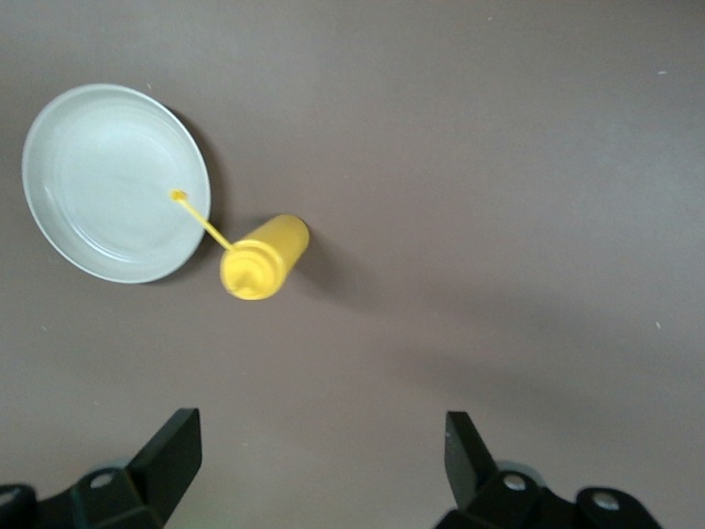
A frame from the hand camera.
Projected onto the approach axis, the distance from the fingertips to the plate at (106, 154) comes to 30 cm.
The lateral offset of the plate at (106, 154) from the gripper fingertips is 25 cm to the left.
